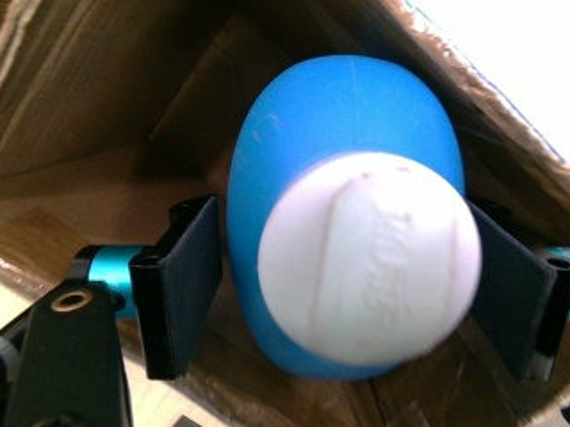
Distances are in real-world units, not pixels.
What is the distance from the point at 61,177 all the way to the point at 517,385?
0.15 meters

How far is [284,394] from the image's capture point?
0.373 feet

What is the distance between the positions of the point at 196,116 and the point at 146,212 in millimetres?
109

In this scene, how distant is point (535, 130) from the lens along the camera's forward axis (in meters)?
0.08

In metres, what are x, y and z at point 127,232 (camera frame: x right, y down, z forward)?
(-0.048, 0.006, 0.121)

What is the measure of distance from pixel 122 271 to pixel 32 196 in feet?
0.17

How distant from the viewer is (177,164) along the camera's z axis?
228 mm

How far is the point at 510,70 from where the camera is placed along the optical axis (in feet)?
0.75

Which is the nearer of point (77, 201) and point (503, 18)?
point (77, 201)

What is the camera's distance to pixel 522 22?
222mm

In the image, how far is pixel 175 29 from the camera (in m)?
0.15

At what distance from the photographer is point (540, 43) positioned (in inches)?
8.85

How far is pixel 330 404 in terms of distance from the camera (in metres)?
0.12

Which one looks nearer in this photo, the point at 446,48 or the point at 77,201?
the point at 446,48

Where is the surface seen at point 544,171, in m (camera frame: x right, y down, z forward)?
(0.056, -0.009, 0.081)

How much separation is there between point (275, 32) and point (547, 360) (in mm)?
201

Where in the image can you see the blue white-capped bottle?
(342,196)

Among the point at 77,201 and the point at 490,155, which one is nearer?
the point at 490,155
